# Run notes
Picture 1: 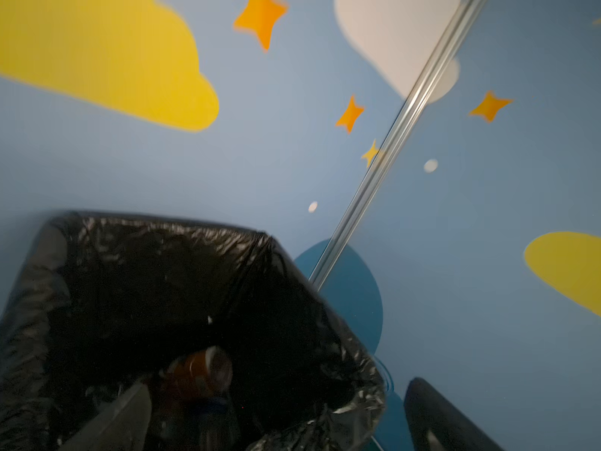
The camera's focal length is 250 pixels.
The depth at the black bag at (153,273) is 31.9 cm.
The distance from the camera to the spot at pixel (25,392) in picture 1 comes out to 12.0 cm.
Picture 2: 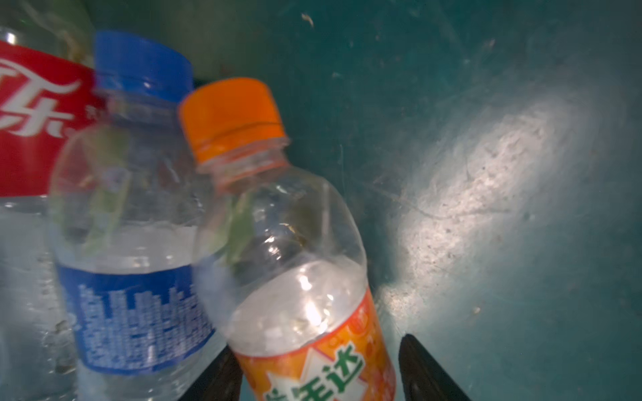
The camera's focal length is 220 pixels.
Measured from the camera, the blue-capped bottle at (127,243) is 7.6 cm away.
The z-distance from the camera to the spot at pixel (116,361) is 8.3 cm.
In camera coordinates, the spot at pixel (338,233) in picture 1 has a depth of 72.4 cm.
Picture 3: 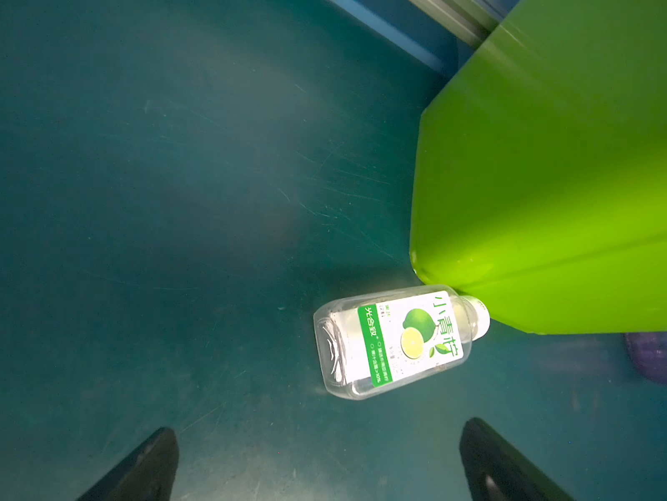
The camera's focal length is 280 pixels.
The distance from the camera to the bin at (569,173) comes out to 17.7 cm.
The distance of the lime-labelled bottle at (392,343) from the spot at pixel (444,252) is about 9.5 cm.
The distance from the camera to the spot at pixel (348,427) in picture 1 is 20.0 cm.
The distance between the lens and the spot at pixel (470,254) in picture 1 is 55.7 cm.
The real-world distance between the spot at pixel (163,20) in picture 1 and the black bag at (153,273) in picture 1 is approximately 26.7 cm.
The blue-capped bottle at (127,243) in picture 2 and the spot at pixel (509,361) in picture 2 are 18.1 cm apart.
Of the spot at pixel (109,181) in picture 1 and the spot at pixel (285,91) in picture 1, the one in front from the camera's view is the spot at pixel (109,181) in picture 1.
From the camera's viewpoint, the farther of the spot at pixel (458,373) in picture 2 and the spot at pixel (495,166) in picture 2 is the spot at pixel (458,373) in picture 2.
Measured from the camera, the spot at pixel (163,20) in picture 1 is 25.3 cm away.
